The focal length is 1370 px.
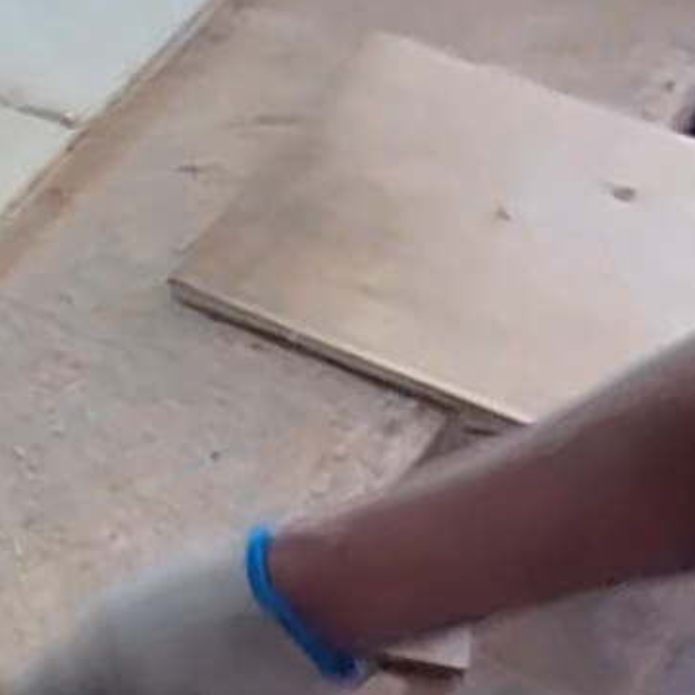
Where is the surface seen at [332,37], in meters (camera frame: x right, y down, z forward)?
(-0.012, -0.226, 1.005)

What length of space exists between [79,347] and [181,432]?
0.081 metres

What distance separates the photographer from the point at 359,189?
2.961 feet

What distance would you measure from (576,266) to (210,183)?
0.237 m

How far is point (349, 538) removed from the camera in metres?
0.531

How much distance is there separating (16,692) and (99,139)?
436 mm

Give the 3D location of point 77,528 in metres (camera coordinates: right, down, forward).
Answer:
(-0.138, 0.093, 0.695)

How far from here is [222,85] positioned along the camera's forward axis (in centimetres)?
95.5

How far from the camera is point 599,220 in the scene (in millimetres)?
899

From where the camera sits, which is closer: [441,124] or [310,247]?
[310,247]

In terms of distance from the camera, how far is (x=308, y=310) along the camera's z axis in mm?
815

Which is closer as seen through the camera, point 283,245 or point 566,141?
point 283,245

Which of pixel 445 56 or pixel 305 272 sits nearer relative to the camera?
pixel 305 272

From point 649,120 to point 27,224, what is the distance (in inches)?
17.93

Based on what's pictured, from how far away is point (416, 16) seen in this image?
1.042 meters

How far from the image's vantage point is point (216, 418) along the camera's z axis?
2.475 ft

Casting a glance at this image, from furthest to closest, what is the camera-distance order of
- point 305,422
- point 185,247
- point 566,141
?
1. point 566,141
2. point 185,247
3. point 305,422

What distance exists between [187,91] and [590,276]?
0.305 metres

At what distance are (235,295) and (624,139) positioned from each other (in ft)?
1.070

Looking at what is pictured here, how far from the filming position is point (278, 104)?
37.61 inches

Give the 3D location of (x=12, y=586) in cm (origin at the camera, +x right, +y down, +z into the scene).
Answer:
(-16.5, 11.8, 66.4)

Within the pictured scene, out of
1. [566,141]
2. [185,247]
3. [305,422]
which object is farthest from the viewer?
[566,141]

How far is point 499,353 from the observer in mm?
816
